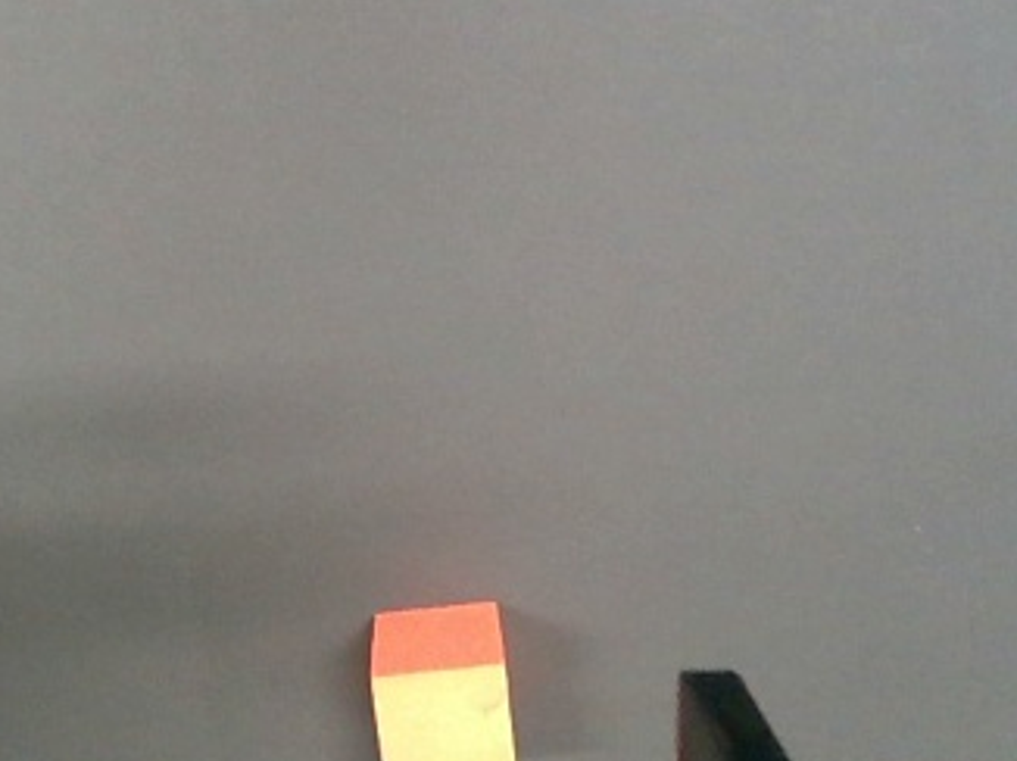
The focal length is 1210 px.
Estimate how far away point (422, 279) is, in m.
0.556
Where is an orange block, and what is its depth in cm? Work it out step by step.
Position in the image: (438, 656)
Edges: (377, 708), (507, 694)
Span in the image = sqrt((507 - 377)^2 + (708 - 694)^2) = 131 px
Real span: about 5.9 cm
Distance from the camera = focal length * real span / span in the image = 1210 * 5.9 / 131 = 54.5 cm
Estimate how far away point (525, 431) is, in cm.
57.0
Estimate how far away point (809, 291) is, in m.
0.552
